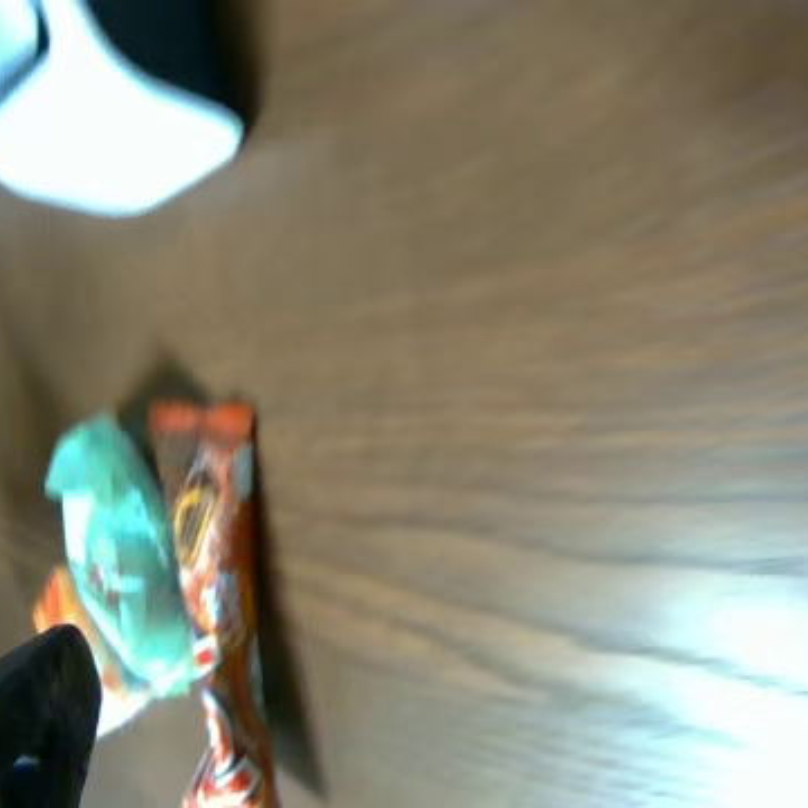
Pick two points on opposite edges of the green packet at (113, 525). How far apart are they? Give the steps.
Physical span: about 11.4 cm
Edges: (83, 423), (163, 694)
Span in pixels = sqrt((163 - 83)^2 + (694 - 423)^2) = 283 px
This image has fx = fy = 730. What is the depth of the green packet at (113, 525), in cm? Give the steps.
Distance from the camera = focal length * physical span / span in pixels = 730 * 11.4 / 283 = 29.4 cm
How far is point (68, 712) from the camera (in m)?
0.085
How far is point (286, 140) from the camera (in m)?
0.249
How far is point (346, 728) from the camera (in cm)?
27.4
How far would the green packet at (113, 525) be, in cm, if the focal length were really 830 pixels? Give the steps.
Distance from the camera = focal length * physical span / span in pixels = 830 * 11.4 / 283 = 33.4 cm
